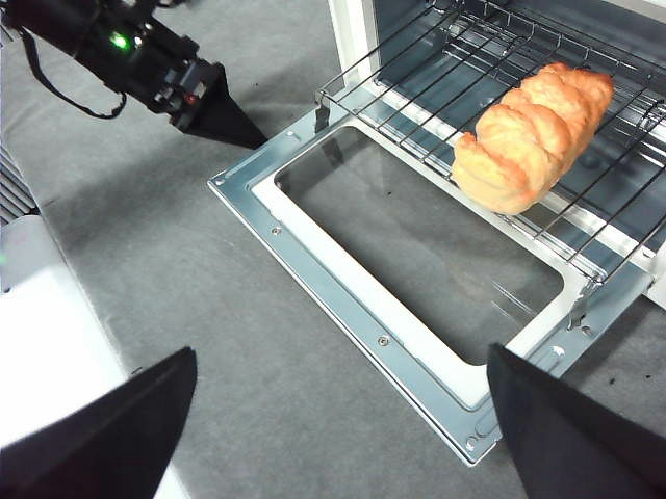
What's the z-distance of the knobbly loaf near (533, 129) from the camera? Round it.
The camera is 26cm from the knobbly loaf near (533, 129).
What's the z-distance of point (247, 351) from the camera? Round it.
The camera is 35cm from point (247, 351).
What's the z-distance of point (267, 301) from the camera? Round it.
The camera is 37cm from point (267, 301).
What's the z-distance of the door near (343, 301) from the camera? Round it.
The camera is 32cm from the door near (343, 301).
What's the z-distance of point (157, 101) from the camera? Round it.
The camera is 37cm from point (157, 101).
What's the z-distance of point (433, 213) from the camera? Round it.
The camera is 39cm from point (433, 213).
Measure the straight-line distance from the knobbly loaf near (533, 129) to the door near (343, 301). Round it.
Straight line: 16cm.
